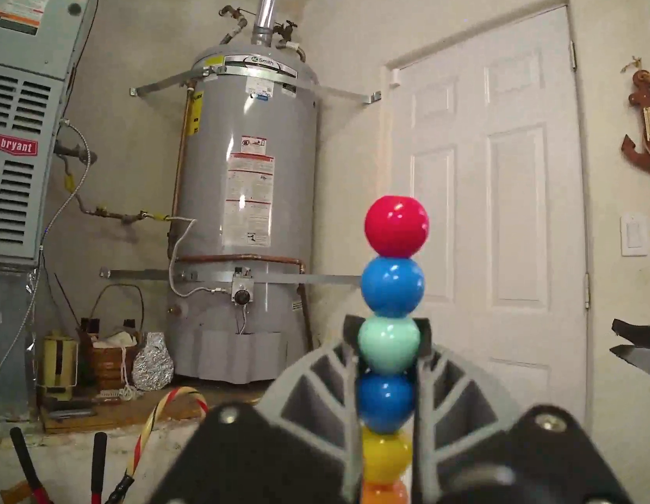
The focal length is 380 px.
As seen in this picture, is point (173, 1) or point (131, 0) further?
point (173, 1)

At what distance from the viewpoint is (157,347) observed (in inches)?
58.74

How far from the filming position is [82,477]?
97.8 cm

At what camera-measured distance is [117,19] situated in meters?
1.79

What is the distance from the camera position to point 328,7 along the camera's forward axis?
2.12 m

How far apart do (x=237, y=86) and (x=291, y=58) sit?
1.072ft

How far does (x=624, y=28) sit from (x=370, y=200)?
115.1 cm

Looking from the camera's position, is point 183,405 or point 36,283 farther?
point 183,405

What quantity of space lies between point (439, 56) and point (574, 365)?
1315 millimetres

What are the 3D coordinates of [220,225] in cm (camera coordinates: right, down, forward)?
(-41.8, -10.3, 155.5)

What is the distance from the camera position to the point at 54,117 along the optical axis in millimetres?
1009

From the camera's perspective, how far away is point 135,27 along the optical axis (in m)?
1.85

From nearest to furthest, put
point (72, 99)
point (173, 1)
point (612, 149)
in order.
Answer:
point (612, 149)
point (72, 99)
point (173, 1)

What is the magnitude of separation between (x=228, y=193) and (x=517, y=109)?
115.6 centimetres

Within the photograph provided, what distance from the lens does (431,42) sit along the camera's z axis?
151.0 cm

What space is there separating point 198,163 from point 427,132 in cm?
96.2

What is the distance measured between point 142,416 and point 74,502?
31.8 centimetres

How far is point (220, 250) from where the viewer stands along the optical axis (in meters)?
1.53

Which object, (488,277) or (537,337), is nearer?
(537,337)

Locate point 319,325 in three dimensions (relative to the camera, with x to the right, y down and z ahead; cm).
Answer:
(-3.3, 36.1, 188.0)

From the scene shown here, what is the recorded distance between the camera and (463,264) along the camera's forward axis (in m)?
1.33

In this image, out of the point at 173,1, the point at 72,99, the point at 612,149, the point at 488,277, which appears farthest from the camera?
the point at 173,1

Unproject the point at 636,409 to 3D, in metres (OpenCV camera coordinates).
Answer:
(0.842, 0.445, 0.845)
